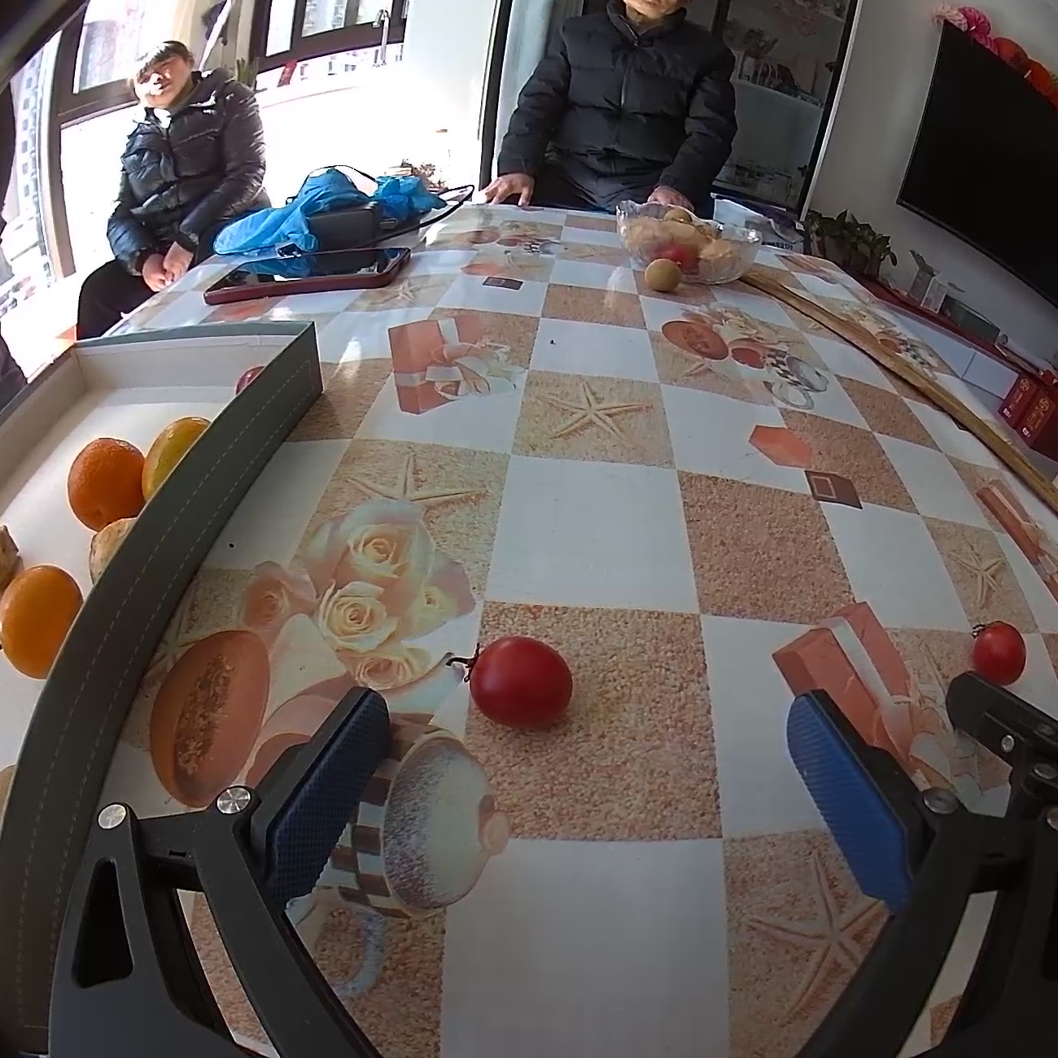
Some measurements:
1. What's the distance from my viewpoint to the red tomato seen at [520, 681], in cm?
~11 cm
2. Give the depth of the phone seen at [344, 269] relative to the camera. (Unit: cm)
~29 cm
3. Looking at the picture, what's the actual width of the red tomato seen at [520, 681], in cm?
~2 cm
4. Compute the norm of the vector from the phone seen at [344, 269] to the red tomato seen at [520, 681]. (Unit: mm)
~338 mm
